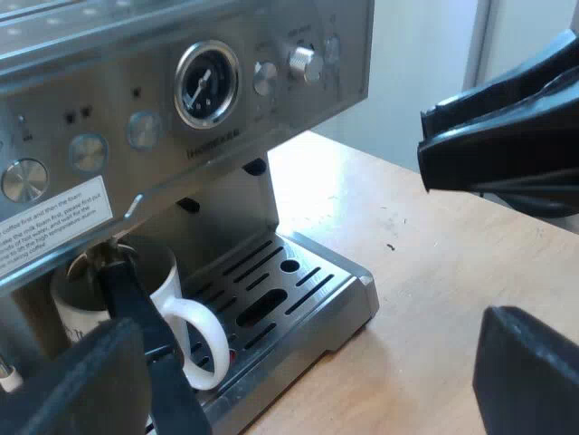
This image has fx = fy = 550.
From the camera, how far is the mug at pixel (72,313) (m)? I'd say 0.341 metres.
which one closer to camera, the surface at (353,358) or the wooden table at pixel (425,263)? Closer: the surface at (353,358)
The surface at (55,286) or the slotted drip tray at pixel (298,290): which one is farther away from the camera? The farther one is the slotted drip tray at pixel (298,290).
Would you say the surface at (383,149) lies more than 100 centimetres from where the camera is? Yes.
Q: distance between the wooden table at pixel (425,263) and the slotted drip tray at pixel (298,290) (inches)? ~7.1 inches
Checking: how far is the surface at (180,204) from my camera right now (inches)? 14.9 inches, roughly.
